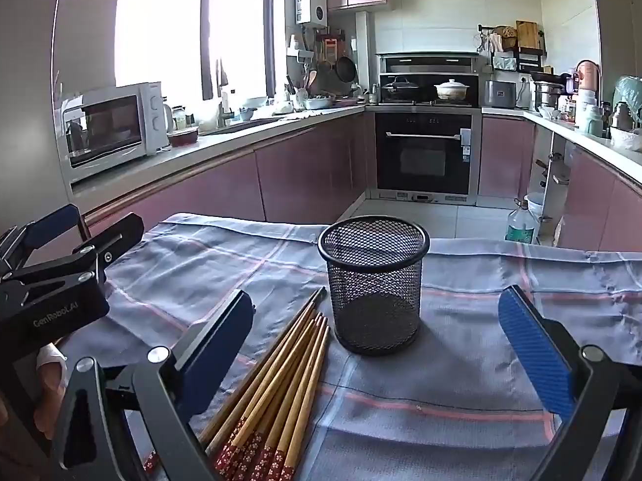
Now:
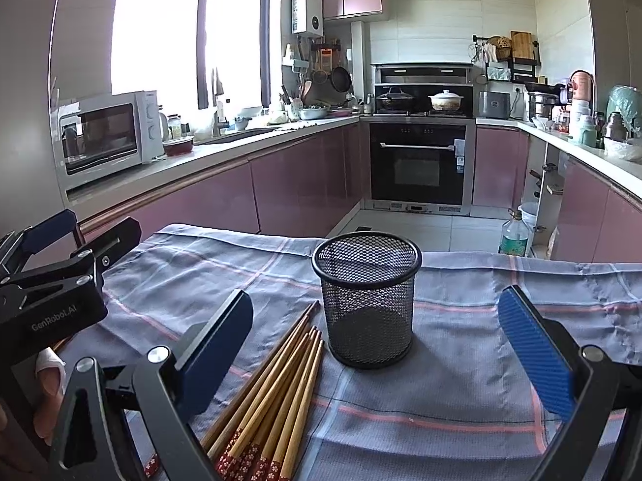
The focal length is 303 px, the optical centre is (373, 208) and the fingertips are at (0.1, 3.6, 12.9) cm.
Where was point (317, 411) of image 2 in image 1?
[323, 399]
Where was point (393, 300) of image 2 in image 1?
[400, 285]
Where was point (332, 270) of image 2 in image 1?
[338, 254]
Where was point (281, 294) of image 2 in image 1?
[286, 281]
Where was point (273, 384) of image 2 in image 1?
[278, 371]
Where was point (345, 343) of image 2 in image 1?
[351, 329]
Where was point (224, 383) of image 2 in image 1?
[229, 372]
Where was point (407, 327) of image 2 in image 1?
[414, 313]
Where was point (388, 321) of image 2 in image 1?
[394, 307]
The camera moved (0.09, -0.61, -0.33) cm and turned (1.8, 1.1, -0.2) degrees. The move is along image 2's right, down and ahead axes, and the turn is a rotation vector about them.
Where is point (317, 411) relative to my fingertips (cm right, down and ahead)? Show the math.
In image 1: (323, 399)
Lens distortion: too large to triangulate
Estimated depth ≈ 19.8 cm
Right of the camera ≈ -4.4 cm
Down from the camera ≈ 16.1 cm
From the fingertips = (right, down, depth) - fingertips = (-4.4, 16.1, 19.8) - (0.1, 3.6, 12.9) = (-4.5, 12.5, 6.9) cm
Would the fingertips close on that exact spot? no
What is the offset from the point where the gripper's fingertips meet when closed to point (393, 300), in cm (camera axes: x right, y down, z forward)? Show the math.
In image 1: (400, 285)
Lens distortion: small
Without the rotation = (400, 285) rotated by (-1.8, -1.1, 0.2) degrees = (394, 295)
Shift in y = 295 - 300 = -5 px, too small to triangulate
Estimated depth ≈ 22.2 cm
Right of the camera ≈ 1.5 cm
Down from the camera ≈ 7.0 cm
From the fingertips = (right, down, depth) - fingertips = (1.5, 7.0, 22.2) - (0.1, 3.6, 12.9) = (1.4, 3.4, 9.3) cm
Would the fingertips close on that exact spot? no
